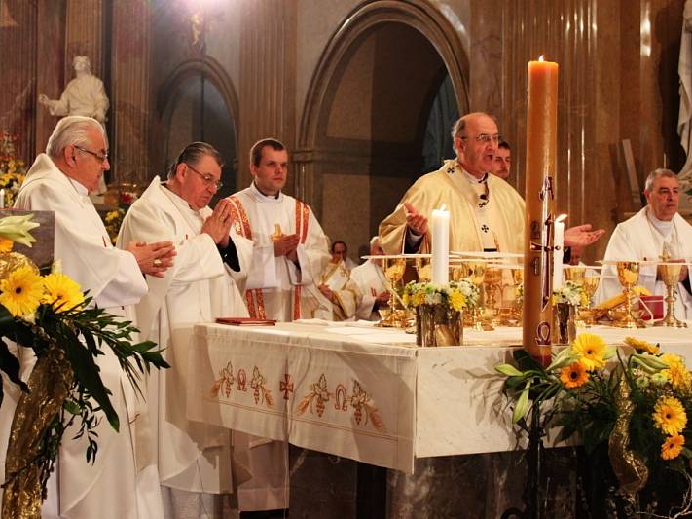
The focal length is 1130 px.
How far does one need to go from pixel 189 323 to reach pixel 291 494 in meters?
0.98

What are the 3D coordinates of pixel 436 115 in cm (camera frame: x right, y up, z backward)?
(131, 208, -1624)

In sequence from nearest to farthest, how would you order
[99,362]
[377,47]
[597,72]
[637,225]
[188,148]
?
1. [99,362]
2. [188,148]
3. [637,225]
4. [597,72]
5. [377,47]

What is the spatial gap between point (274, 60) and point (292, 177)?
1.46m

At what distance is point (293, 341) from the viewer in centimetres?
353

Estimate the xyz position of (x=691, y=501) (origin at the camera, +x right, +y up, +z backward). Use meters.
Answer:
(0.96, -0.68, -3.13)

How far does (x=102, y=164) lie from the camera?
4563mm

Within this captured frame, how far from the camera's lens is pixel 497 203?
486 cm

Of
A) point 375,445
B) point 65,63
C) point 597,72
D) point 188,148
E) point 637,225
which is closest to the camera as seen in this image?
point 375,445

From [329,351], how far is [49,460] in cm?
90

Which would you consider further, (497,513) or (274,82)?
(274,82)

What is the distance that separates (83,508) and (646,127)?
5537 millimetres

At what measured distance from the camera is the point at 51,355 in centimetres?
264

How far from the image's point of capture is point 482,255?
3.88 m

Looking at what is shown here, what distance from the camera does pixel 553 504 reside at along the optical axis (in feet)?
11.9

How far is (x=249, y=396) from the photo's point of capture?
3.76 meters

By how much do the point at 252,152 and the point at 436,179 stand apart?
186 cm

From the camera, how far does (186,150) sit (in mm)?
5009

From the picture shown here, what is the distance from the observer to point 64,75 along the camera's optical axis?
15.1 metres

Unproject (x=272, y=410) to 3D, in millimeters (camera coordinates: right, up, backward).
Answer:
(-238, -485, -3624)

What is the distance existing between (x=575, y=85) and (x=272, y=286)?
11.8 feet

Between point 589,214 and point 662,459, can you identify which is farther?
point 589,214

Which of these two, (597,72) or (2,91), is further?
(2,91)
